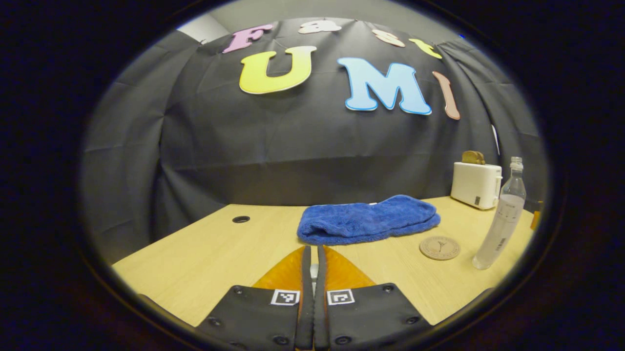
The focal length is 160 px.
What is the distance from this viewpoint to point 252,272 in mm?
209

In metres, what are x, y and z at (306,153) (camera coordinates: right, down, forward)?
(-0.020, -0.102, 0.532)

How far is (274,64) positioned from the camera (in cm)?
47.9

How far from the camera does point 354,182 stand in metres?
0.55

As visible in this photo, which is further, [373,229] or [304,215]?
[304,215]

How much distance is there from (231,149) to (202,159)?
0.15 m

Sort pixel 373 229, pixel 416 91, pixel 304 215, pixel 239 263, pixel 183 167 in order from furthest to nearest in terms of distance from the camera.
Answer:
pixel 183 167, pixel 416 91, pixel 304 215, pixel 373 229, pixel 239 263

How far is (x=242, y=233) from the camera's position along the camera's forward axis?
14.00 inches

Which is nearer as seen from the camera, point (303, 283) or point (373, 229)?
point (303, 283)

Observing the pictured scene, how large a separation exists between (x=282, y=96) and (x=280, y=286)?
60.9cm

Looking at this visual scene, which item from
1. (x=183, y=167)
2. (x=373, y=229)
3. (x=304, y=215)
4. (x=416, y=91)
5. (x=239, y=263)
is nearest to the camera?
(x=239, y=263)

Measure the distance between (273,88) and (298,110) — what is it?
0.15m

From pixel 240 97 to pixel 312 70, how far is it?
31.4 centimetres

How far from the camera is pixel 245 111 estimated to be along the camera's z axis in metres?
0.50

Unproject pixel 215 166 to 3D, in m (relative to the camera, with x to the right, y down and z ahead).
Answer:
(-0.388, -0.058, 0.537)

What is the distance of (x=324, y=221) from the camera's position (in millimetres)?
343

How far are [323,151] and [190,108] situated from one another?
65.4cm

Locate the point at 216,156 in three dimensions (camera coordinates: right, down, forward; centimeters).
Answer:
(-38.0, -10.6, 52.7)

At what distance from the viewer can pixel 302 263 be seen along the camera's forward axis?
0.10 m

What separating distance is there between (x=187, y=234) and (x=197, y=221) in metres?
0.10

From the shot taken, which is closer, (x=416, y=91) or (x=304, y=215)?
(x=304, y=215)

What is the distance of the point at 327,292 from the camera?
0.06m

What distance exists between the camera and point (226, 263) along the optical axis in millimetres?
219
